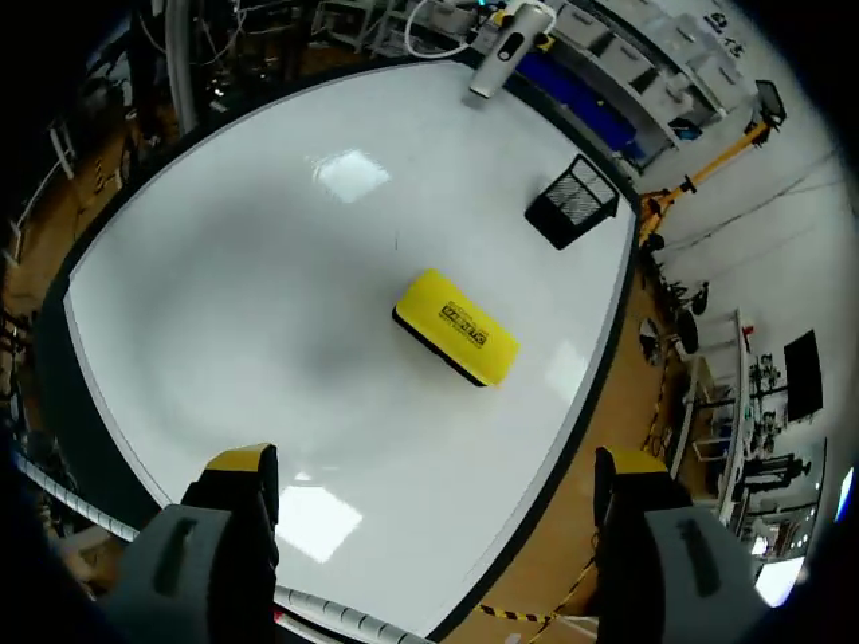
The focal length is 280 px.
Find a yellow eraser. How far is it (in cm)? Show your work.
Position in the image: (434, 309)
Endpoints: (408, 288), (507, 370)
Span in pixels = √((507 − 408)² + (370 − 288)²) = 129 px
Real span ≈ 10.9 cm
Distance = focal length × real span ÷ span in pixels = 280 × 10.9 ÷ 129 = 23.7 cm
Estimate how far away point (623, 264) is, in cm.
40.6
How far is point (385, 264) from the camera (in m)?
0.253
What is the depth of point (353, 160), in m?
0.275
